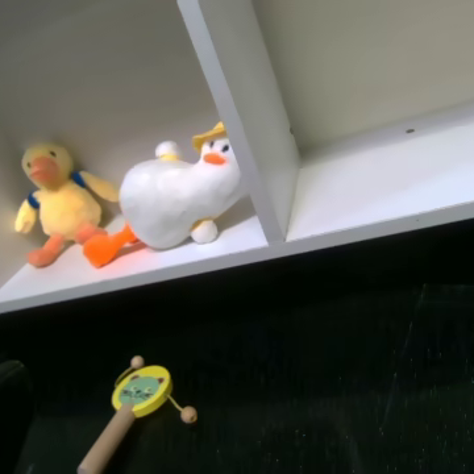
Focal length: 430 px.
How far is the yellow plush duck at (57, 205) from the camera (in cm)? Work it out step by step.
Real size ≈ 8.8 cm
Opposite edges: (22, 202), (102, 211)
Apparent size = sqrt((102 - 22)^2 + (211 - 202)^2) = 81 px
Depth = focal length * real size / apparent size = 430 * 8.8 / 81 = 46.7 cm
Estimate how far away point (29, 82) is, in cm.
47.4
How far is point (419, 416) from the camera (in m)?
0.261
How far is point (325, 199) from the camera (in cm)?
35.3
